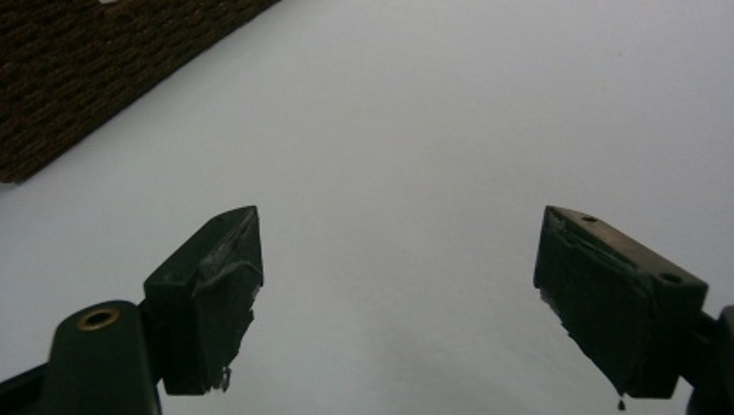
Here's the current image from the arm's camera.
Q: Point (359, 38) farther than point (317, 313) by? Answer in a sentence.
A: Point (359, 38) sits deeper in the scene than point (317, 313), by 0.144 m.
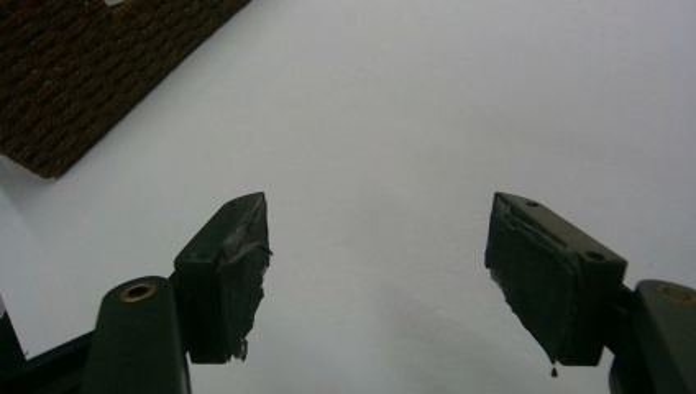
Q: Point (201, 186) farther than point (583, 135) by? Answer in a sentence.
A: Point (201, 186) sits deeper in the scene than point (583, 135), by 0.075 m.
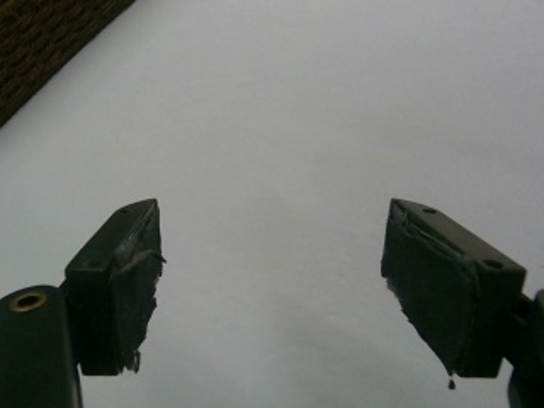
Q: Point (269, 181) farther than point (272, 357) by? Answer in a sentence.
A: Point (269, 181) sits deeper in the scene than point (272, 357), by 0.051 m.
